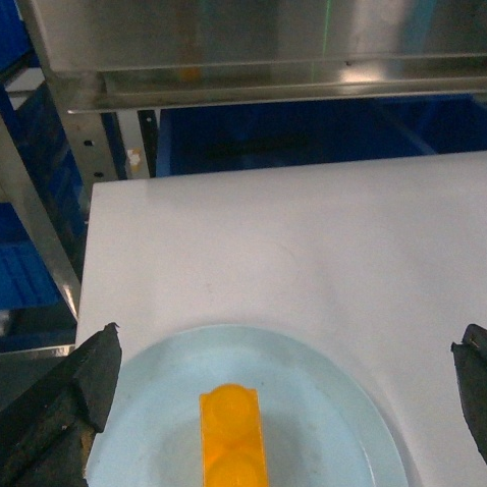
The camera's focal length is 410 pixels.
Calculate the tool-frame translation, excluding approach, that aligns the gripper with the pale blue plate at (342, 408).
Right: 4.8 cm, down: 13.6 cm.
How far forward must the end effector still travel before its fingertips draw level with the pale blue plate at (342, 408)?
Roughly 9.0 cm.
